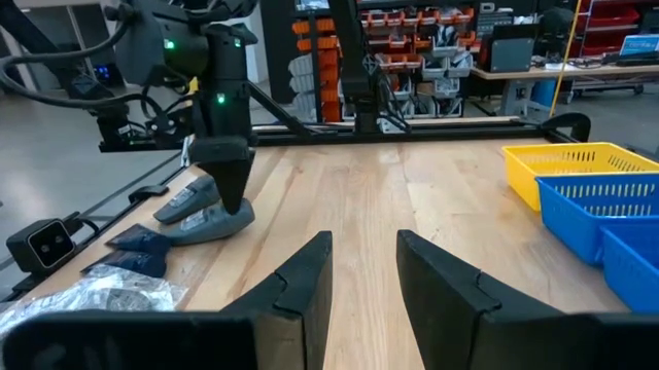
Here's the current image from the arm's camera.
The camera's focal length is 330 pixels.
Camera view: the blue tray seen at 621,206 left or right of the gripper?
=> right
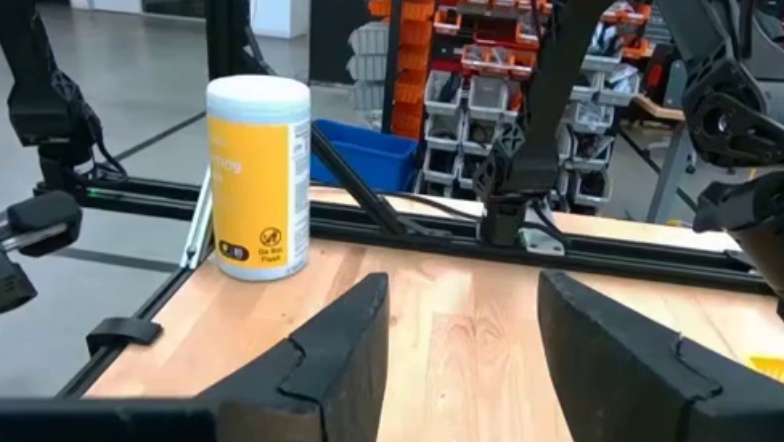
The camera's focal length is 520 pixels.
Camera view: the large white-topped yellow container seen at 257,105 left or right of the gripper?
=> left
